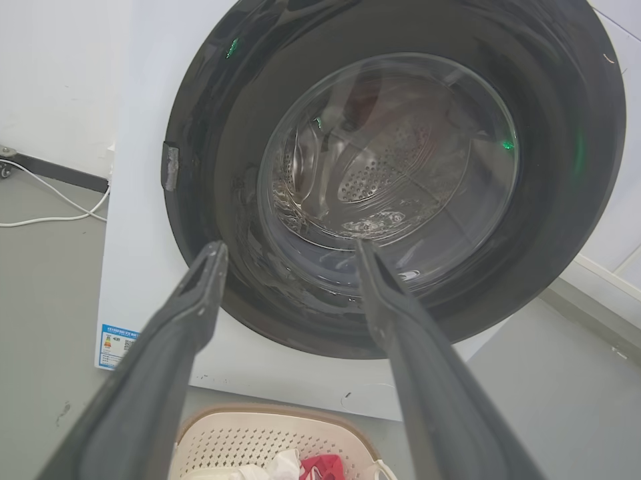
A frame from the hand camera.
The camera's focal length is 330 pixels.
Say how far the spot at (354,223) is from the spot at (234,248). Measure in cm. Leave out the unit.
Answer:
17.6
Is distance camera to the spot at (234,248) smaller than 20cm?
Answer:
no
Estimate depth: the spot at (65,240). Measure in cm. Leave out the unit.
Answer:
79.0
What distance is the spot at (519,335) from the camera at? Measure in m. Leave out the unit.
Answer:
1.232
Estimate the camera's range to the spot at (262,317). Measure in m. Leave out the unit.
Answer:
0.455
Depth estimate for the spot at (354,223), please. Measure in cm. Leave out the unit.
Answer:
47.3
